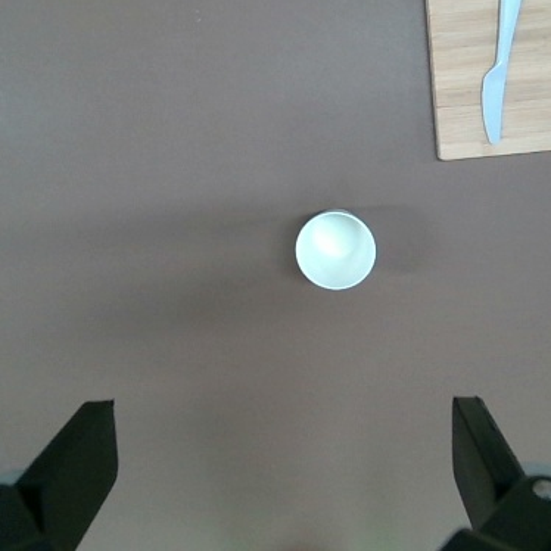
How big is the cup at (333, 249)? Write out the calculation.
Actual span: about 8.5 cm
Edges: (307, 222), (363, 279)
Apparent span = sqrt((363 - 307)^2 + (279 - 222)^2) = 80 px
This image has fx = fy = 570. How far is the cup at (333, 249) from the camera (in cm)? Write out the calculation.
Depth = focal length * actual span / apparent span = 570 * 8.5 / 80 = 60.6 cm
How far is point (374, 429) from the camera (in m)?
0.660
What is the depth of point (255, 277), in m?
0.639
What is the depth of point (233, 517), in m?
0.681
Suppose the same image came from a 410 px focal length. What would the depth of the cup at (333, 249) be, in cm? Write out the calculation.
Depth = focal length * actual span / apparent span = 410 * 8.5 / 80 = 43.6 cm
